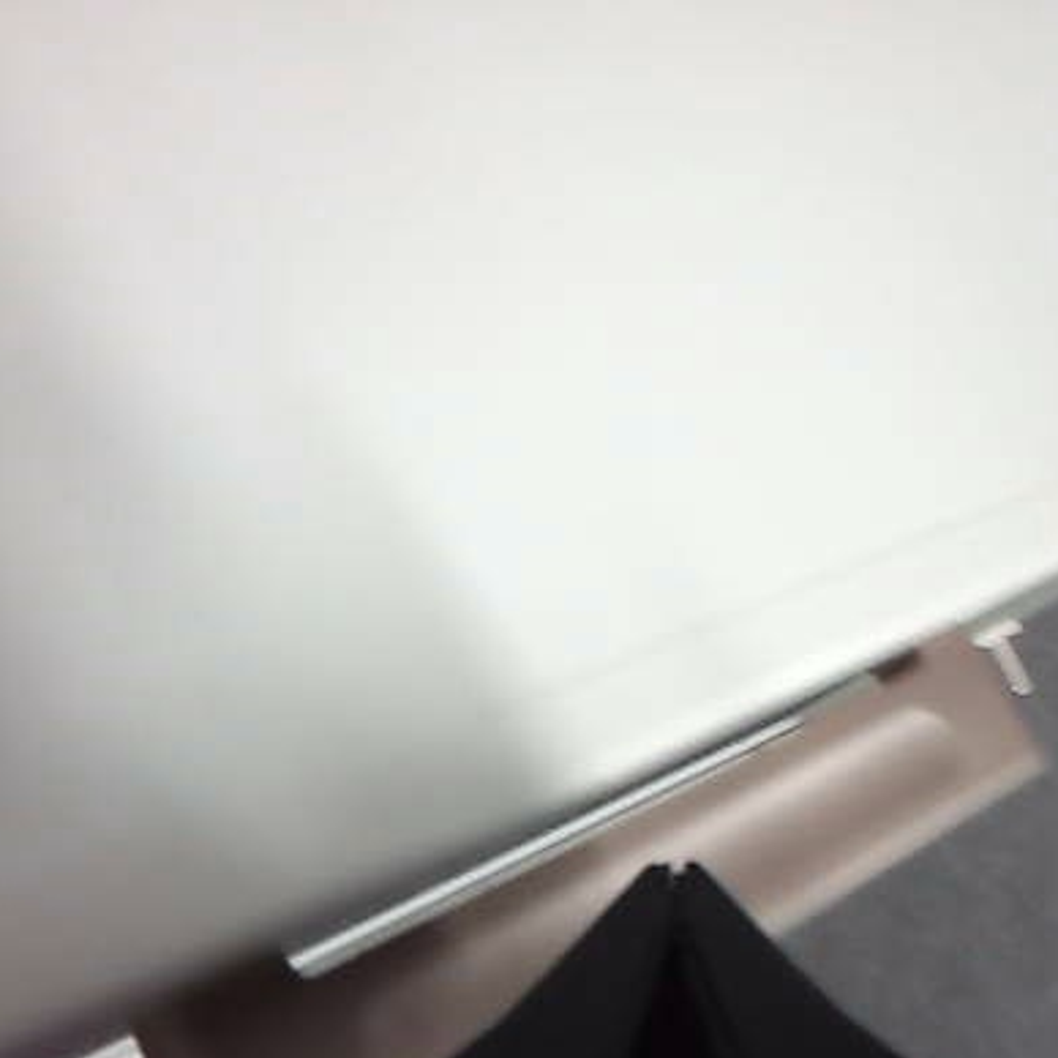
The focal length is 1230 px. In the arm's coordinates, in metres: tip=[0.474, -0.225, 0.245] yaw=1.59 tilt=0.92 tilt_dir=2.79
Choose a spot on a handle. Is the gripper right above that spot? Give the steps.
Handle: pixel (538, 928)
Where the gripper would land: (607, 993)
Error right in the picture ≈ -0.004 m
Error up in the picture ≈ 0.010 m
Picture right, in the arm's axes = (cos(yaw), sin(yaw)) = (cos(1.59), sin(1.59)) = (-0.019, 1.000)
Picture up, in the arm's axes = (-sin(yaw), cos(yaw)) = (-1.000, -0.019)
Move = error right * picture right + error up * picture up = -0.004 * (-0.019, 1.000) + 0.010 * (-1.000, -0.019) = (-0.010, -0.004) m
Target = tip + move = (0.474, -0.225) + (-0.010, -0.004) = (0.464, -0.229) m
Distance to move = sqrt((-0.010)^2 + (-0.004)^2) = 0.011 m
Lined up (within 0.02 m)? 0.011 < 0.02, so yes
